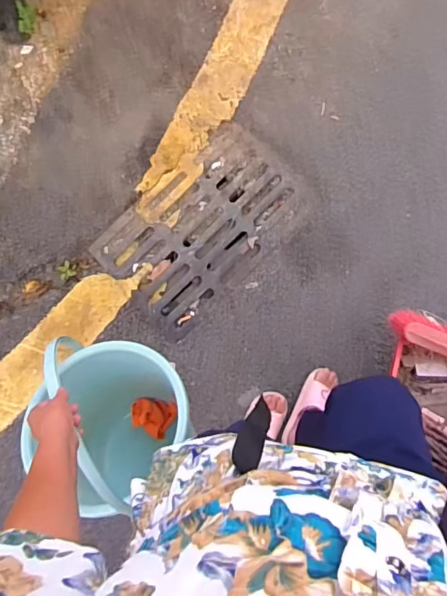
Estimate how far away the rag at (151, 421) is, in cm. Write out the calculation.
Edges: (130, 415), (177, 415)
True size ≈ 11.1 cm
Size in the image = 177 − 130 = 47 px
Focal length ≈ 500 px
Distance from the camera = focal length × true size / size in the image = 500 × 11.1 / 47 = 118.1 cm
